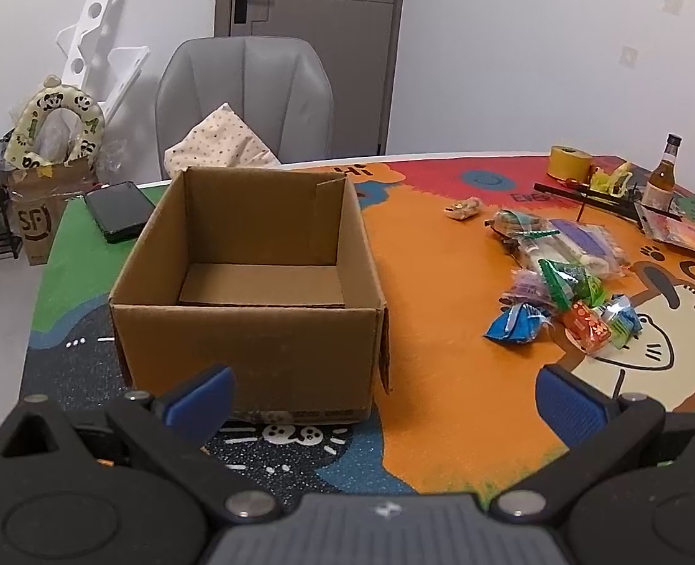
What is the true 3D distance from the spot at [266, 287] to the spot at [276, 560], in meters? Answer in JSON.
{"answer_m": 0.38}

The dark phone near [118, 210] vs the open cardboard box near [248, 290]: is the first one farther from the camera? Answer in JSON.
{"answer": true}

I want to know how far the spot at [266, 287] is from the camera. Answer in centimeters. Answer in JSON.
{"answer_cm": 43}

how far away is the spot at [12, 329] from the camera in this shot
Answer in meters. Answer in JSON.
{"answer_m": 1.37}

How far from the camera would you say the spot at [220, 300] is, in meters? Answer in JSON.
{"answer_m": 0.40}

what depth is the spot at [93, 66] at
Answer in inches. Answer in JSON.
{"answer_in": 63}

